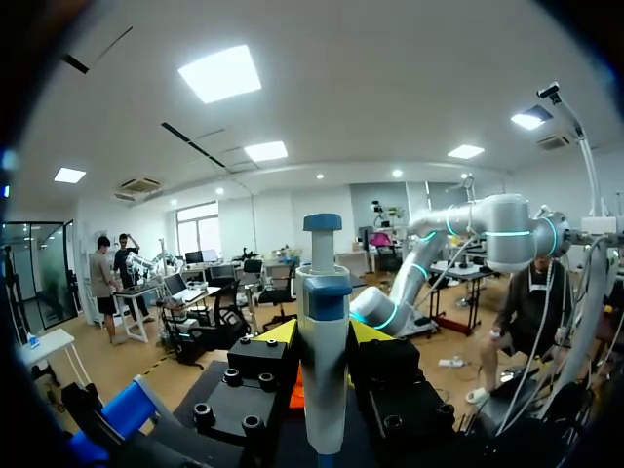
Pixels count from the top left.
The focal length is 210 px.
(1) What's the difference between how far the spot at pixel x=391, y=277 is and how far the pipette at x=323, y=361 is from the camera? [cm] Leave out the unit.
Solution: 450
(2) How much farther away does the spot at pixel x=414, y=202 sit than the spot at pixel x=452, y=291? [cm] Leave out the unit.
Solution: 213
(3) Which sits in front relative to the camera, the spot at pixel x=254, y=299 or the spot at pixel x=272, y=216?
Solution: spot at pixel x=254, y=299
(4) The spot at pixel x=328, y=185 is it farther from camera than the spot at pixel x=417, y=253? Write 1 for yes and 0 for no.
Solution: 1
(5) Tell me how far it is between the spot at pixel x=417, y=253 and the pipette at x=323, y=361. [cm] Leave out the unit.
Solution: 66
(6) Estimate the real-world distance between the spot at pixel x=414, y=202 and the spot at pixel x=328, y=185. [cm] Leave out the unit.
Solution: 253
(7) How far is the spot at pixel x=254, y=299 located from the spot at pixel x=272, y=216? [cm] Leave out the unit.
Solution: 240
